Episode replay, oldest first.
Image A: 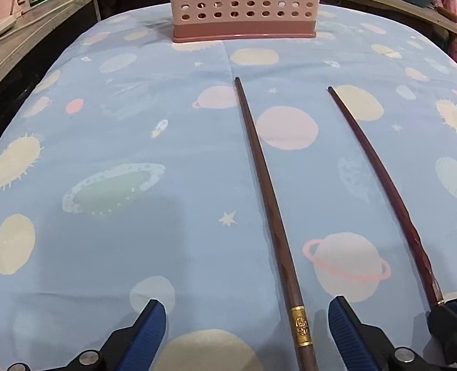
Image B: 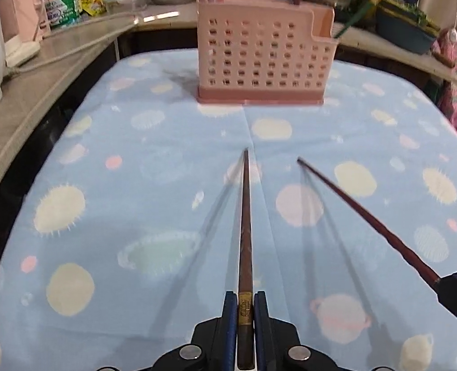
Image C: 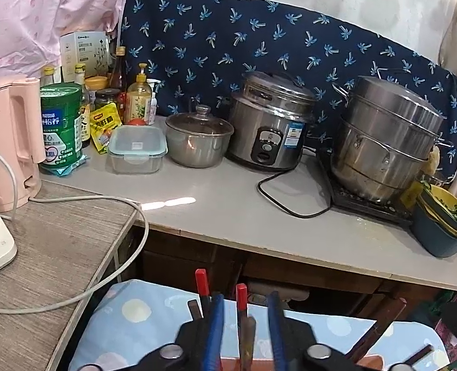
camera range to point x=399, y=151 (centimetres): 58.5
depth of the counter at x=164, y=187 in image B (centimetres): 26.2
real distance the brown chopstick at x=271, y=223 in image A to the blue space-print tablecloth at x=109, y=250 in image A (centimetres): 9.4
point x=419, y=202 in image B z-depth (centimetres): 26.5
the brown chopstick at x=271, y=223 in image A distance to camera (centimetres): 15.1
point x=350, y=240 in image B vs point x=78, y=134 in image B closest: point x=350, y=240 in image B
